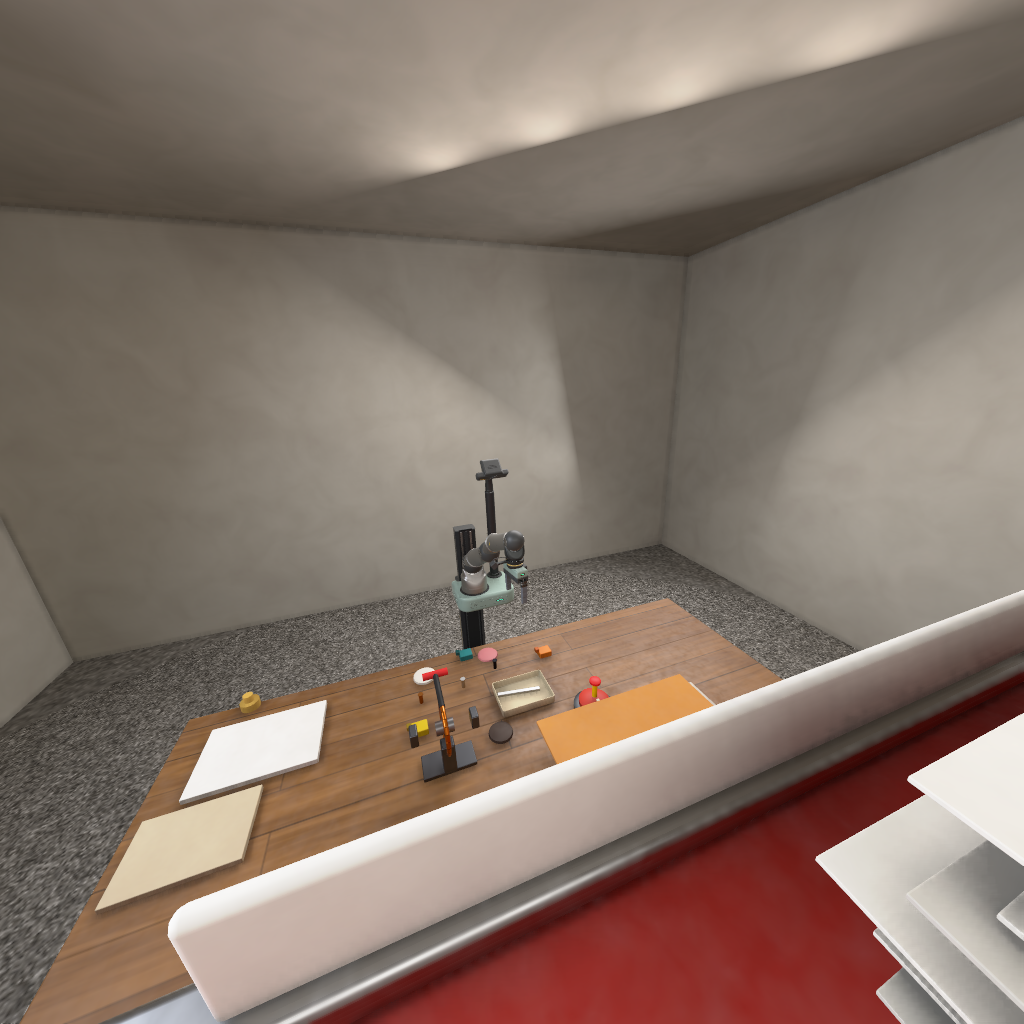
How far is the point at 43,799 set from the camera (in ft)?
6.880

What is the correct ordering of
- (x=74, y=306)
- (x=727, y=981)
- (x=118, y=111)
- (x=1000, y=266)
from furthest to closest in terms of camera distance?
(x=74, y=306)
(x=1000, y=266)
(x=118, y=111)
(x=727, y=981)

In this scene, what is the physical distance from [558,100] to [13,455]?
4151mm

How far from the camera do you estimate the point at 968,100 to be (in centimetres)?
178.1

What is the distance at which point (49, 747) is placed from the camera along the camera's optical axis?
94.96 inches

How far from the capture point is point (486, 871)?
1.149 feet

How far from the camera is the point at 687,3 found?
1261mm

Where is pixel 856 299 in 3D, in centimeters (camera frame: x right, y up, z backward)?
(241.6, 149.0, -265.7)

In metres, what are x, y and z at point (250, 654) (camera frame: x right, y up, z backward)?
(-2.207, -1.202, -3.196)

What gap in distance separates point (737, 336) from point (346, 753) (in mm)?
4290

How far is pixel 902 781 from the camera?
47.9 centimetres

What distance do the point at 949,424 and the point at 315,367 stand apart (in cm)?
443.3

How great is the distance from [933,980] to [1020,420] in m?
3.224

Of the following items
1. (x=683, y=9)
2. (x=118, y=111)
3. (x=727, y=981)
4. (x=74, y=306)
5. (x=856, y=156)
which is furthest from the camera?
(x=74, y=306)

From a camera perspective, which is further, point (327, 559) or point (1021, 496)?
point (327, 559)

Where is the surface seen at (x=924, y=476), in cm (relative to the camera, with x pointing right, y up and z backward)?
(266.9, 23.0, -245.1)

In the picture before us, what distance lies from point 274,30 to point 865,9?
203.5cm

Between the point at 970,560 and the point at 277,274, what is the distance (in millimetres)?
5079

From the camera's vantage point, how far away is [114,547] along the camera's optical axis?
3.056 metres

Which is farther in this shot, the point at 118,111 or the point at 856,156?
the point at 856,156

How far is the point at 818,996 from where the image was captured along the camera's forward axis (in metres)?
0.317

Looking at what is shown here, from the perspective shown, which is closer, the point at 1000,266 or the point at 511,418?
the point at 1000,266

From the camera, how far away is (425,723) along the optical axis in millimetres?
1426
